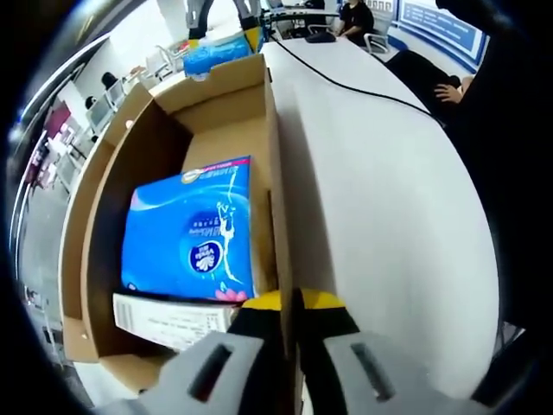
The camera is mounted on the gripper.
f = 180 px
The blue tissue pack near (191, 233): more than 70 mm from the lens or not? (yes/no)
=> Yes
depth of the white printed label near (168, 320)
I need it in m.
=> 0.074 m
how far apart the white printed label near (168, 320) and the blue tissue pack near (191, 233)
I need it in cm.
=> 5.7 cm
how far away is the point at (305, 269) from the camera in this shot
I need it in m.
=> 0.145 m
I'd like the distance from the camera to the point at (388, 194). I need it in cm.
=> 16.1 cm
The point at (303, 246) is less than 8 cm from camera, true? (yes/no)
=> No
